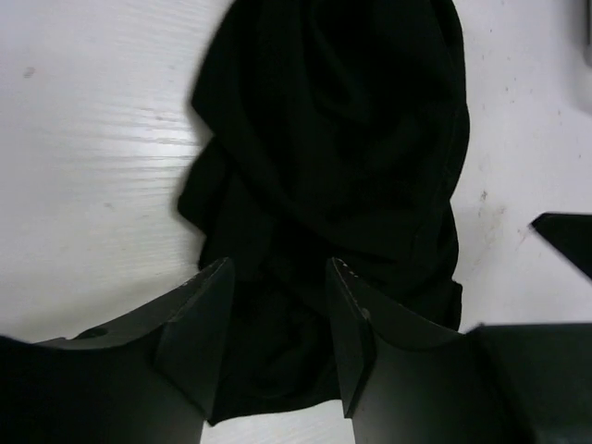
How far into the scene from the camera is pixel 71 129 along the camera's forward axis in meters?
0.161

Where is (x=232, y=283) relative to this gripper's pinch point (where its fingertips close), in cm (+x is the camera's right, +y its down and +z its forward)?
(-2.0, 0.8, 0.7)

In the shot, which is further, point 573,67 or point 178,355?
point 573,67

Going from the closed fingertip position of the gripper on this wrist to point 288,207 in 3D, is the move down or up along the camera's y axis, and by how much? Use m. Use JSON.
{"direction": "up", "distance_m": 0.027}

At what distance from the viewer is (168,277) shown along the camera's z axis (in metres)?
0.184

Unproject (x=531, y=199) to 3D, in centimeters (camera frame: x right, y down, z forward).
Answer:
(24.7, -2.8, 36.4)

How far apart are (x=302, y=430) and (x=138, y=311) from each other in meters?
0.180

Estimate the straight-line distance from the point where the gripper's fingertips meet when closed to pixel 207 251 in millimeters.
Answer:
51

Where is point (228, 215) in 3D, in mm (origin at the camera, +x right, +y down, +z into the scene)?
(-31, -6, 186)

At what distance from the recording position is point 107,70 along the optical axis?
6.61 inches

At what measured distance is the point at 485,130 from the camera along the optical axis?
1.053ft

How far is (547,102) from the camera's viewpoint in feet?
1.234

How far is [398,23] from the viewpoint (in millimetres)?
182

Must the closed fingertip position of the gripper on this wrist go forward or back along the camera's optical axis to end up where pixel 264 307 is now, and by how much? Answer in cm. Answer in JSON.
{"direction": "forward", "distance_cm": 5.6}

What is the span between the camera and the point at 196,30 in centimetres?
18.8

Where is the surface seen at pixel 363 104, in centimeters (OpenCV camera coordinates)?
(3.9, -6.6, 19.1)

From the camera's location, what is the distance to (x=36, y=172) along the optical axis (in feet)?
0.508

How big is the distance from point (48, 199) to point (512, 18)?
41.4 cm

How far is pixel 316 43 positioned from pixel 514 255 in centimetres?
29.4

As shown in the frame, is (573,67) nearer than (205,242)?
No

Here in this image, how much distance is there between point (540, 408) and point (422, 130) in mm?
182

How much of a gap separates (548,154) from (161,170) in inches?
15.68

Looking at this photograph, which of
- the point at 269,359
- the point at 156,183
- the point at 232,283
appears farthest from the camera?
the point at 269,359

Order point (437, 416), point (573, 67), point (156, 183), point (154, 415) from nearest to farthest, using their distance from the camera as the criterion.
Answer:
point (437, 416), point (154, 415), point (156, 183), point (573, 67)

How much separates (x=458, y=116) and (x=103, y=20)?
186mm

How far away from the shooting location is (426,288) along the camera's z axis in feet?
0.845

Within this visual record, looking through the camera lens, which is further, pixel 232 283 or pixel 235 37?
pixel 235 37
